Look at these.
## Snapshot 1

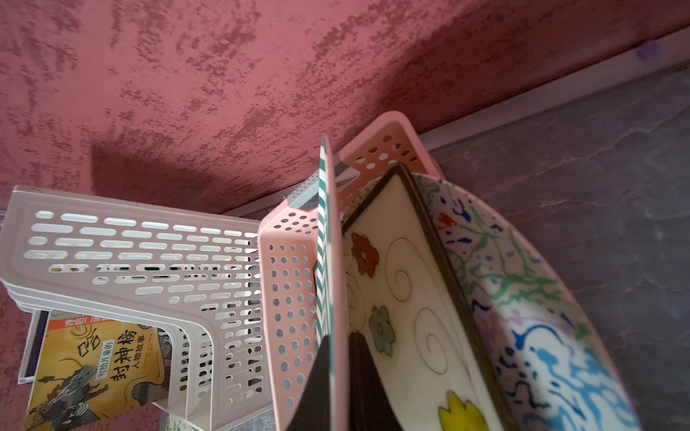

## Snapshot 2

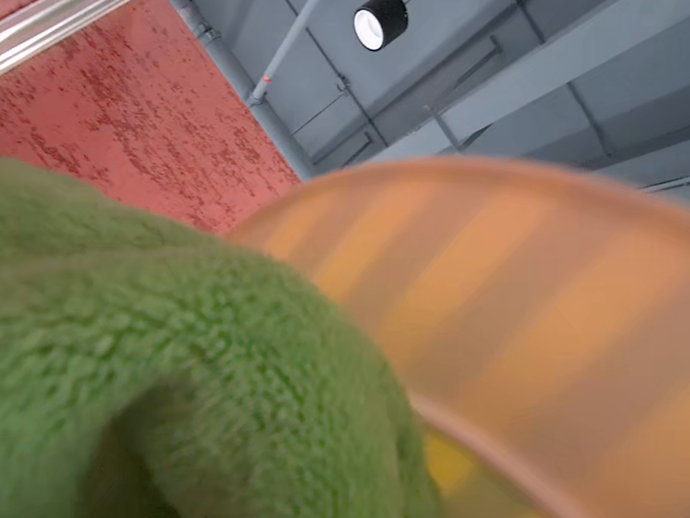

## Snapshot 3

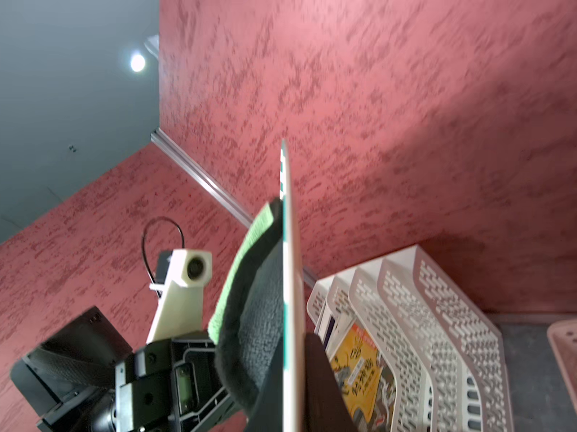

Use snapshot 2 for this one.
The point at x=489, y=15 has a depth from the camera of 2626 mm.
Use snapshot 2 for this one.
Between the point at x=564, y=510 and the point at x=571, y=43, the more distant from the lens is the point at x=571, y=43.
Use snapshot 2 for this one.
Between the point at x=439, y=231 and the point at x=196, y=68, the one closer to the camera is the point at x=439, y=231.
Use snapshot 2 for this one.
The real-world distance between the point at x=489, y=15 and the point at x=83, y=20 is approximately 2444 mm.
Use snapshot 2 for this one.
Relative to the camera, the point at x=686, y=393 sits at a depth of 71 mm.
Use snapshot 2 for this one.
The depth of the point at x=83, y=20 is 614 mm.
